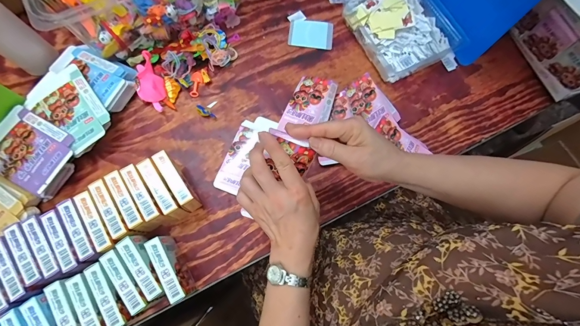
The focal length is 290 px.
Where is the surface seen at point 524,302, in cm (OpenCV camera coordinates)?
(15.5, 9.3, 19.0)

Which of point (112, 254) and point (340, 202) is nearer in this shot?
point (112, 254)

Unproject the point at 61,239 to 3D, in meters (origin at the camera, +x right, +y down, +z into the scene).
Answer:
(-0.319, 0.107, 0.402)

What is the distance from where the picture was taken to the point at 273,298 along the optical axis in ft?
1.087

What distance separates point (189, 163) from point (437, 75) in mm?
502

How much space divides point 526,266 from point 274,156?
0.242 metres

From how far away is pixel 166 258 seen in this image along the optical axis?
40.1cm

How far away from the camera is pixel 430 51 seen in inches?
21.70

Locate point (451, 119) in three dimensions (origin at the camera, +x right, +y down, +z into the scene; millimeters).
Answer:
(301, -80, 535)

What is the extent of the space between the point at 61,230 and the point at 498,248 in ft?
1.712

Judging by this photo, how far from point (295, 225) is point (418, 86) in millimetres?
396

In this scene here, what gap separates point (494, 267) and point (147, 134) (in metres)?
0.527

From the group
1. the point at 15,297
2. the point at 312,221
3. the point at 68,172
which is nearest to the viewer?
the point at 312,221

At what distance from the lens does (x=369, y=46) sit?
0.553m

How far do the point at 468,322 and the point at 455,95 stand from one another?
1.573 feet

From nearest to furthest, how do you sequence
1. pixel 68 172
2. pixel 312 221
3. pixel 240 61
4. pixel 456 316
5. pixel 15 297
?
1. pixel 456 316
2. pixel 312 221
3. pixel 15 297
4. pixel 68 172
5. pixel 240 61

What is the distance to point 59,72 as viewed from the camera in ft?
1.682

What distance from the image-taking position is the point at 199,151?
514 mm

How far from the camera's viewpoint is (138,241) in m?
0.422

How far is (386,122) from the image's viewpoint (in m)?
0.490

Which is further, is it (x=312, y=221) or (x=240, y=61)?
(x=240, y=61)

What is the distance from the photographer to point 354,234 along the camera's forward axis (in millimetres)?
443

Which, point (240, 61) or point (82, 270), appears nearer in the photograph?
point (82, 270)
